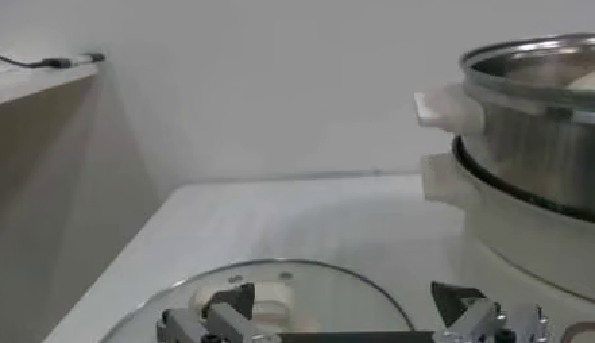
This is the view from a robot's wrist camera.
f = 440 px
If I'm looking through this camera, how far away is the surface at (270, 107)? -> 70.0 centimeters
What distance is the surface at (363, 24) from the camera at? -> 63.5 centimeters
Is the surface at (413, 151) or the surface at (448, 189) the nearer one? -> The surface at (448, 189)
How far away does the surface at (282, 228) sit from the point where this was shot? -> 58.3 centimeters
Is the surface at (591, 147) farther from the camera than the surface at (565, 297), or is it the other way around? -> The surface at (565, 297)
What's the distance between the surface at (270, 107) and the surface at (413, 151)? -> 23.5 centimeters
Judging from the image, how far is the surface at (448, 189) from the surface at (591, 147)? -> 11.6 centimeters
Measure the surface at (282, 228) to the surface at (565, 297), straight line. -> 36.5 centimeters
